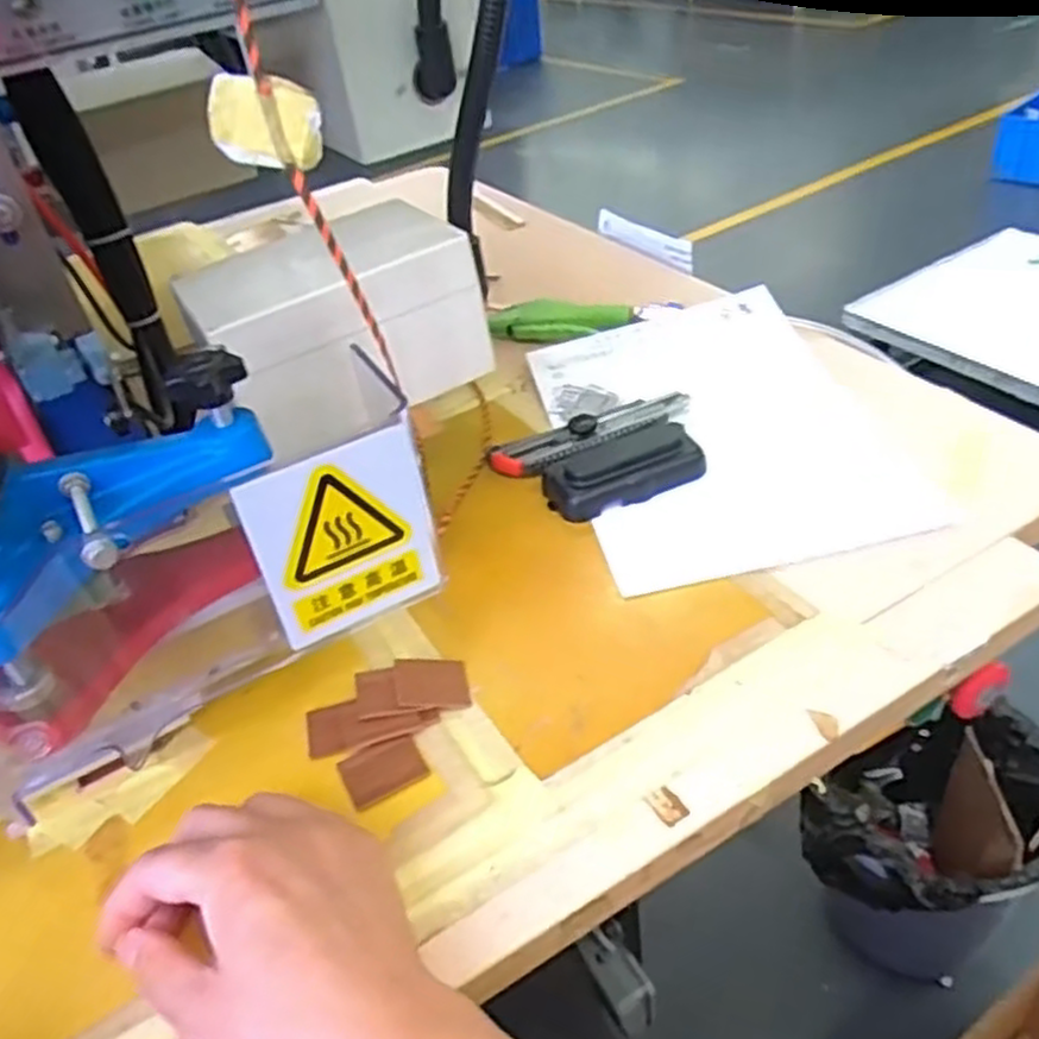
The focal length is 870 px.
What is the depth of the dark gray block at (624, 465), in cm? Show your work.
Edges: (545, 498), (698, 445)
Real size ≈ 10.7 cm
Size in pixels = √((698 - 545)² + (498 - 445)²) = 162 px
Depth = focal length · real size / size in pixels = 870 · 10.7 / 162 = 57.5 cm
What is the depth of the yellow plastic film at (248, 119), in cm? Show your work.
Edges: (207, 122), (322, 122)
Real size ≈ 4.6 cm
Size in pixels = 322 - 207 = 115 px
Depth = focal length · real size / size in pixels = 870 · 4.6 / 115 = 34.8 cm
